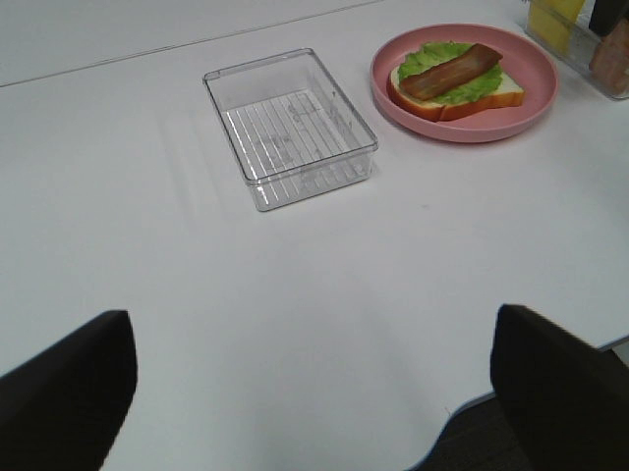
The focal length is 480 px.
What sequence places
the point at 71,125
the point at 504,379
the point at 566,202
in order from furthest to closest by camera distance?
the point at 71,125
the point at 566,202
the point at 504,379

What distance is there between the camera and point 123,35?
70.5 cm

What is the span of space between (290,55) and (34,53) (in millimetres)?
381

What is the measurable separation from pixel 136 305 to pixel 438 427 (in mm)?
258

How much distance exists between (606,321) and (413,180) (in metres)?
0.207

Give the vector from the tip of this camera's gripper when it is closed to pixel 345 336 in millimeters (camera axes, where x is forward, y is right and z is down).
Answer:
(264, 26, 65)

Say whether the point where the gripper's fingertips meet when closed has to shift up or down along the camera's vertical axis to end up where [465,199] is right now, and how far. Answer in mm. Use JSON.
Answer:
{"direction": "up", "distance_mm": 46}

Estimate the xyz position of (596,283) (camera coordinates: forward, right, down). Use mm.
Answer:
(407, 235, 58)

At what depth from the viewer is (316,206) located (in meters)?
0.477

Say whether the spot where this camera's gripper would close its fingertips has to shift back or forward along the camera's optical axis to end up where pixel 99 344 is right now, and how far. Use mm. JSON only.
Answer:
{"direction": "back", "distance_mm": 20}

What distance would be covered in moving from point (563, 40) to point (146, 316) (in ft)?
1.880

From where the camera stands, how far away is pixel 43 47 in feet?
2.270

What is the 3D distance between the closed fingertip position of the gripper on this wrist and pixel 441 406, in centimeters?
26.6

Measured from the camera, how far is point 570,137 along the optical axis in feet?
1.721

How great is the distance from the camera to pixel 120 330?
0.110 metres

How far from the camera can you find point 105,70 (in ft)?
2.127

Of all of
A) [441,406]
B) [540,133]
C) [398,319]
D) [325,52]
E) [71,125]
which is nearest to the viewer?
[441,406]

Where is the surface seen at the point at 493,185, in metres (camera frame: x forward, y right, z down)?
(0.484, 0.180, -0.028)

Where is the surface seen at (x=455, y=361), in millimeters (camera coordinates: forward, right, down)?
(368, 108, 112)

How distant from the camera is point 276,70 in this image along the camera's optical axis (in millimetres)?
574

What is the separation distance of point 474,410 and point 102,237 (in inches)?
14.29

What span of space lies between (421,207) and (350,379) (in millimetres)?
185

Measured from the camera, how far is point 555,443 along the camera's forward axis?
0.095 m

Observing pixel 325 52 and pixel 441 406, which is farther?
pixel 325 52

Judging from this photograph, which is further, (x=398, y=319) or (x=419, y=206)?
(x=419, y=206)

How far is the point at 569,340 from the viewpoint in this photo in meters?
0.098

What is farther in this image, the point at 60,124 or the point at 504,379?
the point at 60,124
